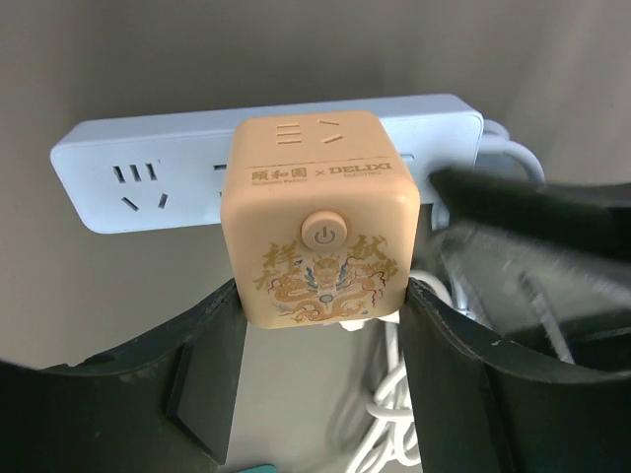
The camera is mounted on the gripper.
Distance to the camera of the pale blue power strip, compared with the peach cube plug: farther.
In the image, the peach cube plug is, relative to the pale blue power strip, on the right.
